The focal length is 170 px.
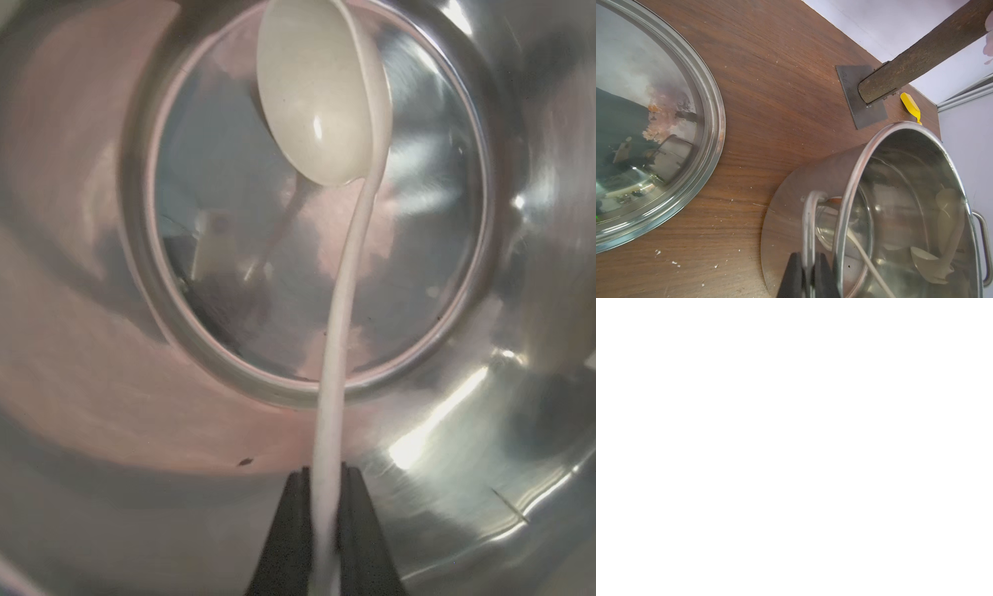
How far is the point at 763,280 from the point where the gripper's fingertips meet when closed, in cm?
18.5

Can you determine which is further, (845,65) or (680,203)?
(845,65)

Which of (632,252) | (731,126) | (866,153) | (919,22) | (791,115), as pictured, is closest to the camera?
(866,153)

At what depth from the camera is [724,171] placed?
236 mm

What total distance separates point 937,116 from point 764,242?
0.864m

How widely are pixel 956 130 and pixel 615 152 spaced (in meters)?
1.007

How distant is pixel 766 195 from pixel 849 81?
1.065ft

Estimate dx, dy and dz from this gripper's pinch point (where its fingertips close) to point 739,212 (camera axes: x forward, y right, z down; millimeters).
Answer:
(141, -83, 28)

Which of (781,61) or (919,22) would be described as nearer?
(781,61)

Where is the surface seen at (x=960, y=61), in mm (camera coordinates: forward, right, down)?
(532, 556, -274)

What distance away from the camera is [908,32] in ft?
1.467

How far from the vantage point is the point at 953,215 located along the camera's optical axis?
22.2 cm

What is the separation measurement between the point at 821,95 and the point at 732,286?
33.6 cm

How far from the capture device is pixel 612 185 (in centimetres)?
17.9

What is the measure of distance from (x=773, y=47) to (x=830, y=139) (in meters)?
0.198

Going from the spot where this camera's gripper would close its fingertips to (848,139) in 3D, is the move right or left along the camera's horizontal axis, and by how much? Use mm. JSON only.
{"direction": "right", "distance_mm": 116}

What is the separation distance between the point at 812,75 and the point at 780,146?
173mm

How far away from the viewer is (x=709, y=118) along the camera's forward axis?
0.773 ft

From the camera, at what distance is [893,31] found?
44.8 cm

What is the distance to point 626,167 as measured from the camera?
18.7 centimetres

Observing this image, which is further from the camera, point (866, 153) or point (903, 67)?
point (903, 67)

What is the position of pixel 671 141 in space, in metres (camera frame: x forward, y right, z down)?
(0.211, -0.147, -0.008)

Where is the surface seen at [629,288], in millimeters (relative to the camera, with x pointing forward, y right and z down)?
(173, -165, 131)

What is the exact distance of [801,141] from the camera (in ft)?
1.012

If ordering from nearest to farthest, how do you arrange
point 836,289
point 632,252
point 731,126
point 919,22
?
point 836,289
point 632,252
point 731,126
point 919,22

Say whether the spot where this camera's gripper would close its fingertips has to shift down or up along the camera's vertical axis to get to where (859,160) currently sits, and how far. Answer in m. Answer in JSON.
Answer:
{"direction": "up", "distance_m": 0.046}

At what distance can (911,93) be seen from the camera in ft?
1.999
